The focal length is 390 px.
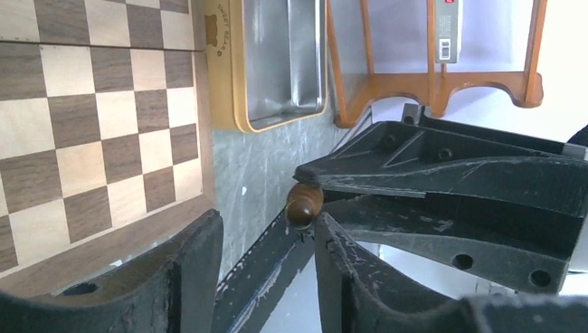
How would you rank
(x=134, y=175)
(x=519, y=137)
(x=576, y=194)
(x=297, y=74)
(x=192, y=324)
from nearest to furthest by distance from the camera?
(x=192, y=324) < (x=576, y=194) < (x=519, y=137) < (x=134, y=175) < (x=297, y=74)

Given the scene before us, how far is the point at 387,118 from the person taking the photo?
0.86m

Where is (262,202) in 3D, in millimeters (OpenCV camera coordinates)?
(-40, 45, 488)

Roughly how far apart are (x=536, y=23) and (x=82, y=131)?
0.59 meters

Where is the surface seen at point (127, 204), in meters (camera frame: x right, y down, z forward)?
(-0.118, 0.026, 0.271)

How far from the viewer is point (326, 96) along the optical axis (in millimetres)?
498

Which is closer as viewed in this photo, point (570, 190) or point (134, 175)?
point (570, 190)

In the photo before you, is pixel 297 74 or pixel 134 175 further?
pixel 297 74

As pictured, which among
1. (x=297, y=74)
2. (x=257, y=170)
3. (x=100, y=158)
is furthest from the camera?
(x=297, y=74)

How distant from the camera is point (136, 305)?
0.06m

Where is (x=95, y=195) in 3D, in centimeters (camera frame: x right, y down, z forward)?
(-12.9, 1.8, 24.8)

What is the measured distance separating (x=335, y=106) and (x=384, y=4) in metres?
0.23

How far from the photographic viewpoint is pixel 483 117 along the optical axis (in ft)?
2.51

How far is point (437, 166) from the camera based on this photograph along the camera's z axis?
17.1 centimetres

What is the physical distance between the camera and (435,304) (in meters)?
0.06

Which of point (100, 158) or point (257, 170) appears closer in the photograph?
point (100, 158)

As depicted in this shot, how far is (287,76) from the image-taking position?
0.51m

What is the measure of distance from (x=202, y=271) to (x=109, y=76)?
19.0cm

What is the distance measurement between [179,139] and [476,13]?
0.59 meters

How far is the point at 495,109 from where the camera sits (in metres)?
0.75

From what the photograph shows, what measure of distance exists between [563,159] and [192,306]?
15.9 centimetres

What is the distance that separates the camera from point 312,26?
0.48 meters
